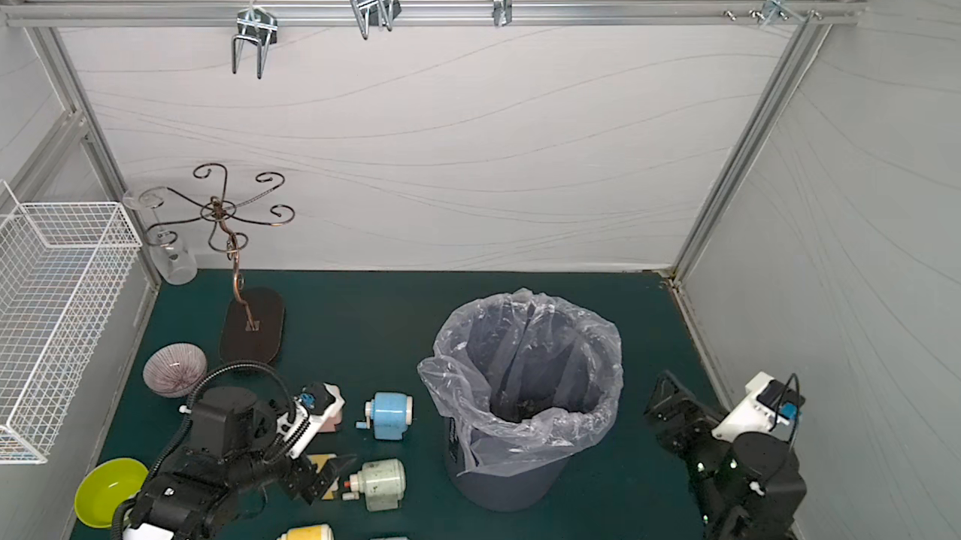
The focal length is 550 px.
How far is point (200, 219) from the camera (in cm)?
87.2
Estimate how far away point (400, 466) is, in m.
0.858
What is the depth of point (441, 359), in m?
0.730
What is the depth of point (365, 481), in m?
0.840
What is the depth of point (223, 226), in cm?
91.3
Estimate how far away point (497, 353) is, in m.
0.857
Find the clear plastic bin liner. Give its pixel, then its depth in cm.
(522, 376), 87.8 cm
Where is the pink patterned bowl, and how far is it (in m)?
(171, 363), 1.043 m
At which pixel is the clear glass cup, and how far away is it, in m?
(175, 262), 1.019 m
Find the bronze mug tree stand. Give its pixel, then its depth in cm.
(252, 324), 111.4 cm
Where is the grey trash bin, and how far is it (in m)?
(516, 489), 0.898 m
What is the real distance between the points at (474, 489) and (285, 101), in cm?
73.4
